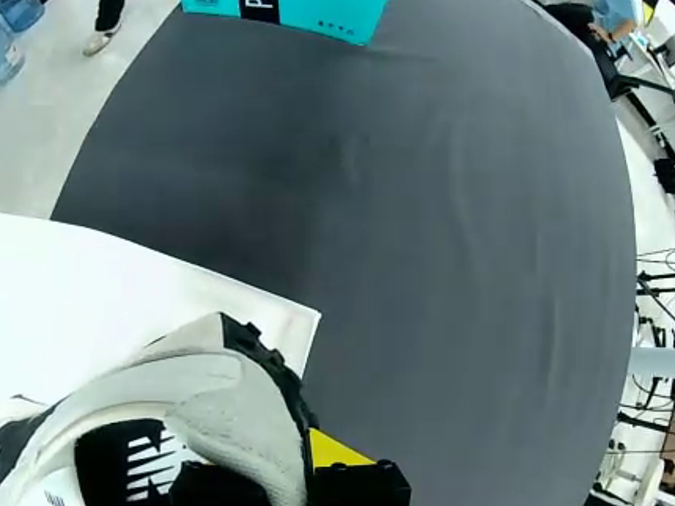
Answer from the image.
Is the surface at [161, 384] nearer than 120 millimeters to the camera or not? Yes or no? Answer: yes
Tell me how far it is between the white-and-black sneaker at pixel [214, 409] and the surface at [161, 384]. Answer: 21 millimeters
how far apart the surface at [337, 96] and the surface at [199, 134] Answer: 175 millimeters
Is distance camera to the white-and-black sneaker at pixel [214, 409] smaller than 50 millimeters? Yes or no? Answer: no
Nearer to camera: the surface at [564, 308], or the surface at [150, 178]? Answer: the surface at [150, 178]
